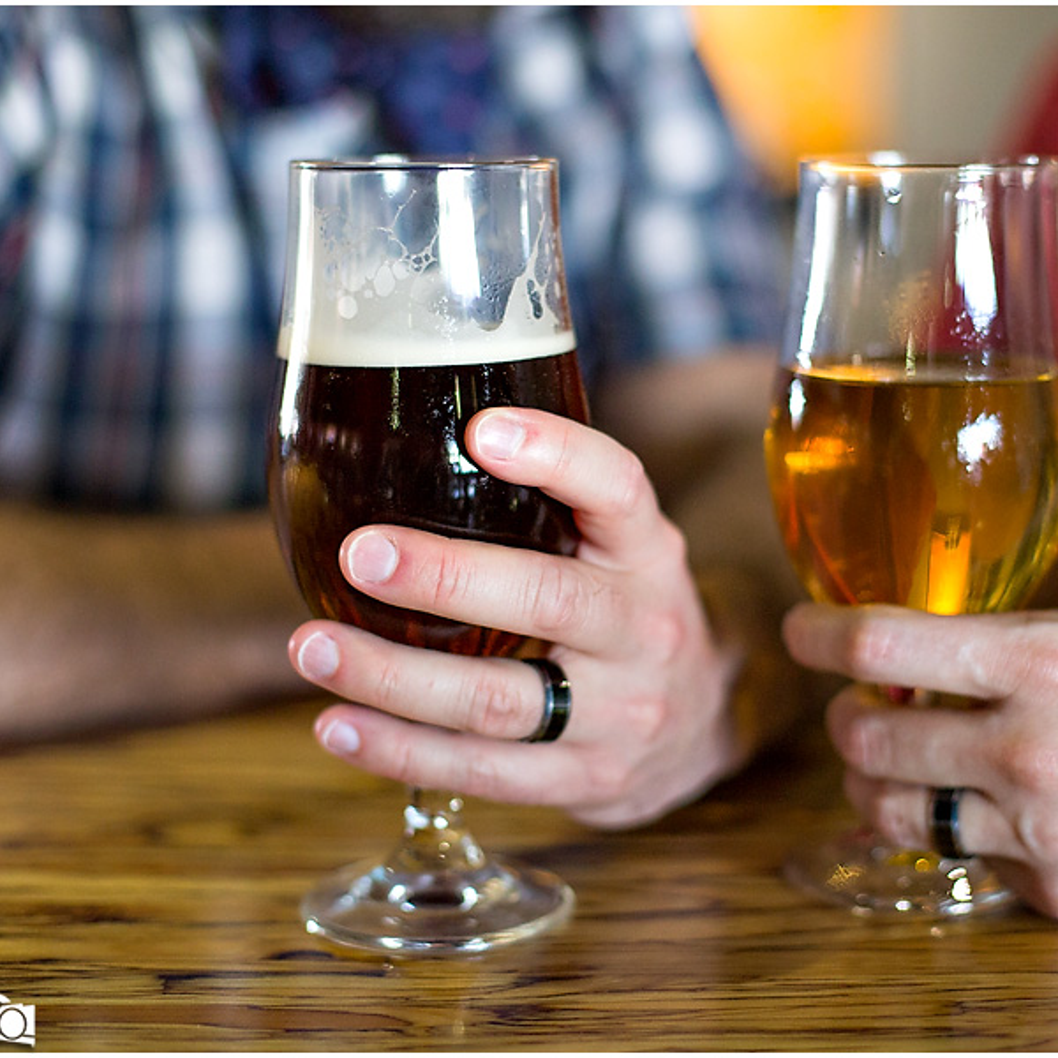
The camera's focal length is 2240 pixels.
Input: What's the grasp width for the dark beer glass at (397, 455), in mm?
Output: 74 millimetres wide.
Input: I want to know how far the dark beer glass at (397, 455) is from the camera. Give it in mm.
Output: The dark beer glass at (397, 455) sits about 518 millimetres away.
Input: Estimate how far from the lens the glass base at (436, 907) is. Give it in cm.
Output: I'd estimate 54.8 centimetres.
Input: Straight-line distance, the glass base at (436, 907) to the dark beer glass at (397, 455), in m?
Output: Somewhere around 0.114 metres.
